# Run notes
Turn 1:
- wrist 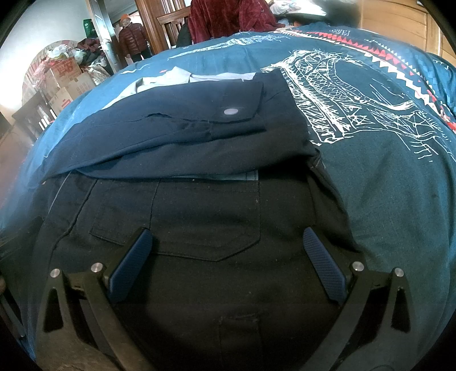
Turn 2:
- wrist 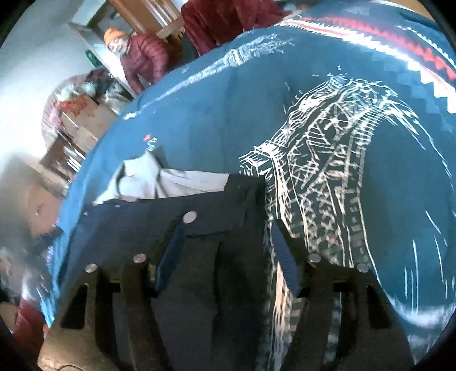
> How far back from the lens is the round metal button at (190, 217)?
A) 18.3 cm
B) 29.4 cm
A) 18.3 cm
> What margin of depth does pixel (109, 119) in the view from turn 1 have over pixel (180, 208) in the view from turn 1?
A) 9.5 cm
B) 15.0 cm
A) 9.5 cm
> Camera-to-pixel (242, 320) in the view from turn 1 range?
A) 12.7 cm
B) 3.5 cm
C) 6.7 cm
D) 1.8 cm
C) 6.7 cm
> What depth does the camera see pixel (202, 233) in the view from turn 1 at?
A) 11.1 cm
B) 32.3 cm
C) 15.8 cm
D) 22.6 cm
A) 11.1 cm
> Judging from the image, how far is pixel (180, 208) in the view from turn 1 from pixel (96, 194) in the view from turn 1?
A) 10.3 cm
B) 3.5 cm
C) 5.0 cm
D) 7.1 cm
A) 10.3 cm
